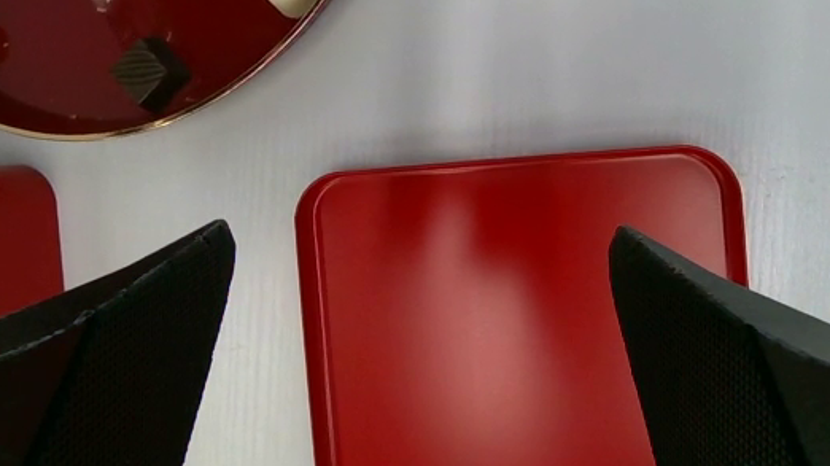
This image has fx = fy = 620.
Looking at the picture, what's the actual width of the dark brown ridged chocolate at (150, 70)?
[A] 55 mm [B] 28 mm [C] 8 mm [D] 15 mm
B
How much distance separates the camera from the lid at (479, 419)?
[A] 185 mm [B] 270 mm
B
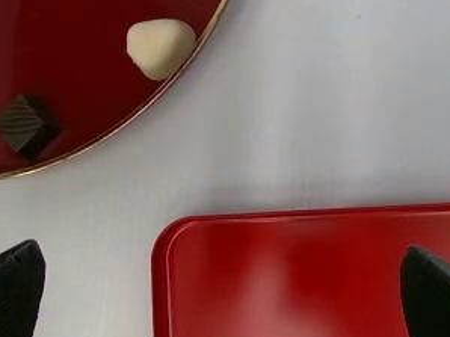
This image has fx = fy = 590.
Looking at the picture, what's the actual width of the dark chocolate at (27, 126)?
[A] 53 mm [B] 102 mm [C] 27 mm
C
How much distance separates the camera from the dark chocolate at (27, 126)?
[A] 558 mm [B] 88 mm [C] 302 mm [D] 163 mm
C
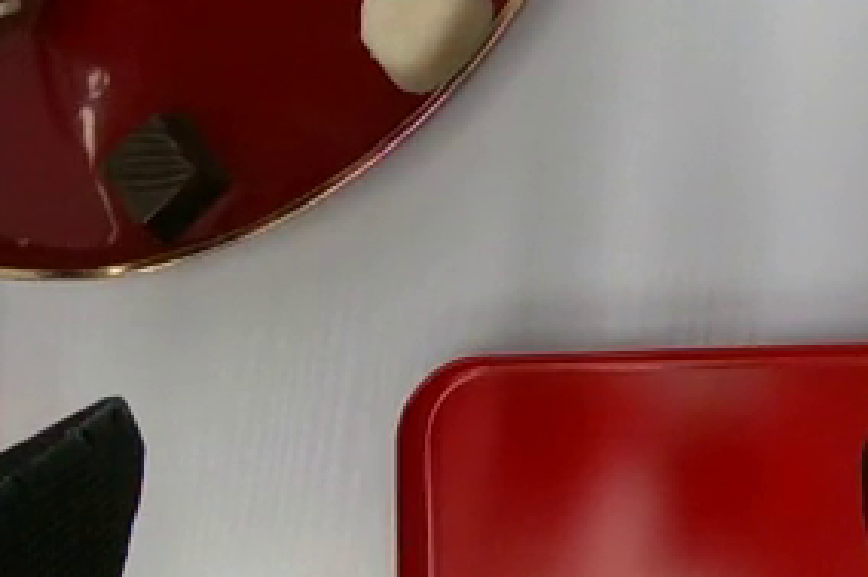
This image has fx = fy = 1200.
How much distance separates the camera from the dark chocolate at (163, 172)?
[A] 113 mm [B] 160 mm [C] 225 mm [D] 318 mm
D
